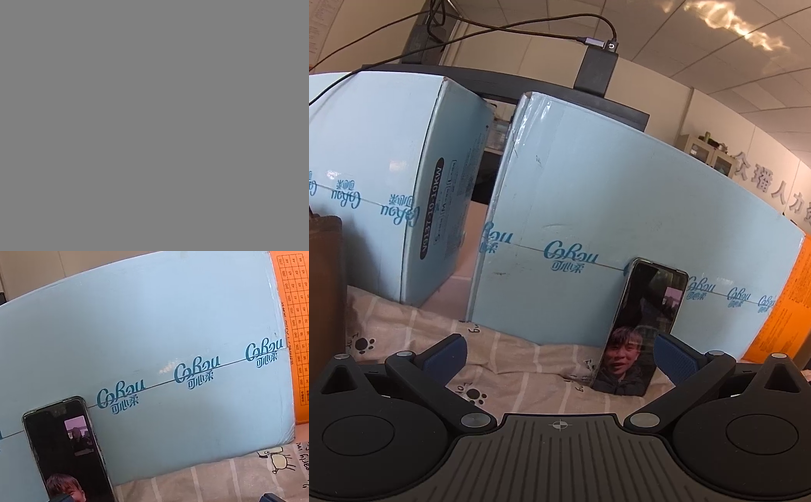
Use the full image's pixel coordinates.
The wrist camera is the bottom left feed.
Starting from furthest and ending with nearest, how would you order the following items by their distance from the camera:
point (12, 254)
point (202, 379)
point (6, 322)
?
point (12, 254) > point (202, 379) > point (6, 322)

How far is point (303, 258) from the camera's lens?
34.2 cm

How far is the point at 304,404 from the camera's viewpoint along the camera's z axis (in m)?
0.399

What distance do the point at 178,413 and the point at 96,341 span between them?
0.397ft

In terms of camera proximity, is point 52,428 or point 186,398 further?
point 186,398

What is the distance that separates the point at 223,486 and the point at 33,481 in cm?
22.8

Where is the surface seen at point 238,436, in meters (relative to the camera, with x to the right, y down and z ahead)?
(0.105, 0.073, 0.340)

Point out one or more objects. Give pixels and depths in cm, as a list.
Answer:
- light blue carton [117,357]: 30.0 cm
- phone [73,464]: 28.6 cm

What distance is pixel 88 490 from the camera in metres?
0.285

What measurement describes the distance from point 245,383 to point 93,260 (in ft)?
12.878

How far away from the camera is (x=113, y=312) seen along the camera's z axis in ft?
0.953

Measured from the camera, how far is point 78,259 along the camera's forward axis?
3.748 m

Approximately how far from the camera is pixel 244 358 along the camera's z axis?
1.058ft

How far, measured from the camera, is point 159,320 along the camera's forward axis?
299 mm

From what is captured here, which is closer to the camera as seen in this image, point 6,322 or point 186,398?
point 6,322

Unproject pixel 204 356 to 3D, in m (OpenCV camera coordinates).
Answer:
(0.056, -0.023, 0.314)

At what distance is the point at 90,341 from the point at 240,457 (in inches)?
8.65

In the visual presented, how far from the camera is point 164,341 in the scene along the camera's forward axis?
0.304 m
